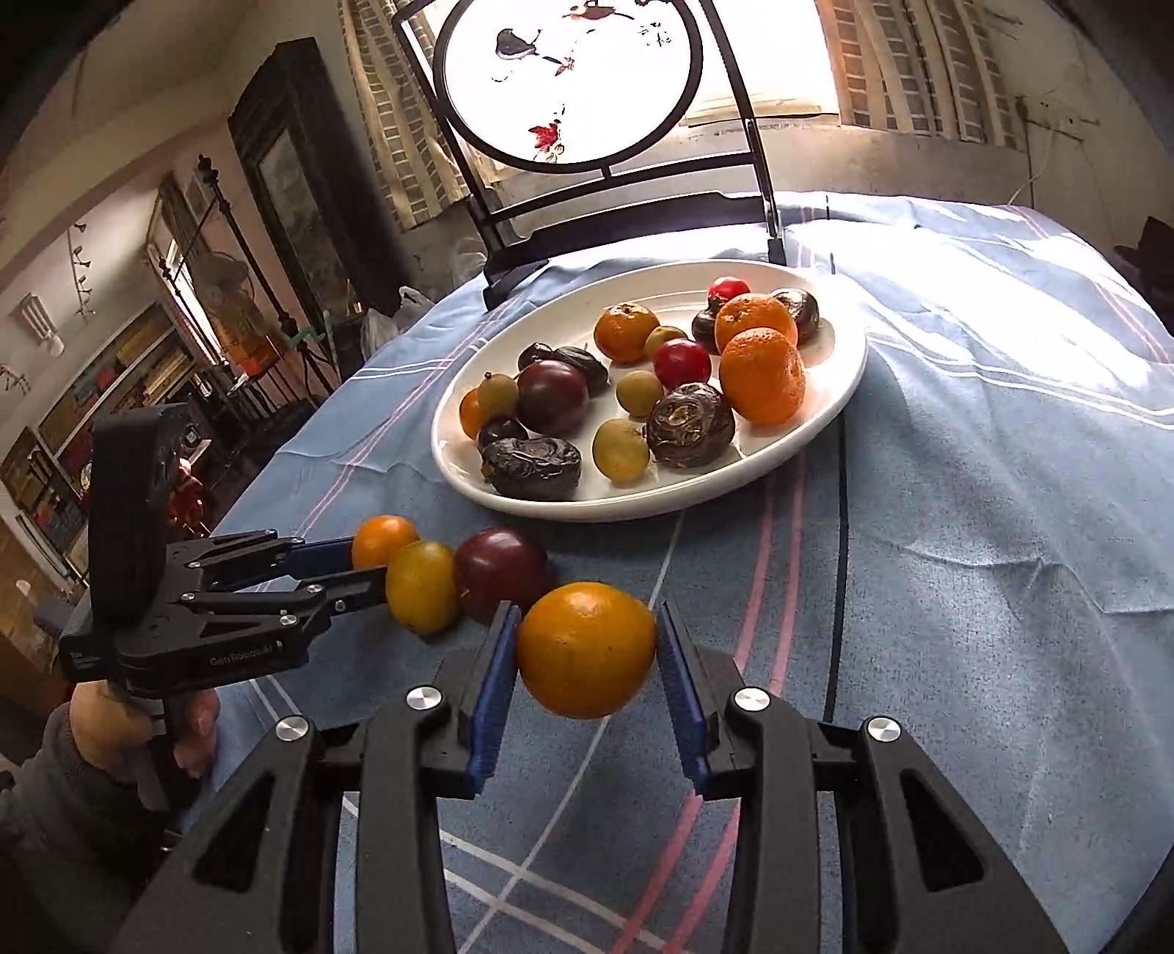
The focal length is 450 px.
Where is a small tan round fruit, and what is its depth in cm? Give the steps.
Location: (637, 389)
Endpoints: (624, 409), (653, 373)
Size in pixels = sqrt((653 - 624)^2 + (409 - 373)^2) = 46 px
Physical size ≈ 2.5 cm
Depth = focal length * physical size / size in pixels = 450 * 2.5 / 46 = 24.5 cm
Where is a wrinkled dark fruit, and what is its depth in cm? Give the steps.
Location: (690, 422)
Endpoints: (649, 447), (730, 407)
Size in pixels = sqrt((730 - 649)^2 + (447 - 407)^2) = 90 px
Physical size ≈ 4.0 cm
Depth = focal length * physical size / size in pixels = 450 * 4.0 / 90 = 20.0 cm
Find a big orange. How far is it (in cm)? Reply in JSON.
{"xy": [588, 637], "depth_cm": 10.6}
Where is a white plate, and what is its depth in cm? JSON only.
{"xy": [670, 289], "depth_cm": 32.0}
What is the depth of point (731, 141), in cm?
80.5
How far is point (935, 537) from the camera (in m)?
0.14
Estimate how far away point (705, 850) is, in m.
0.10
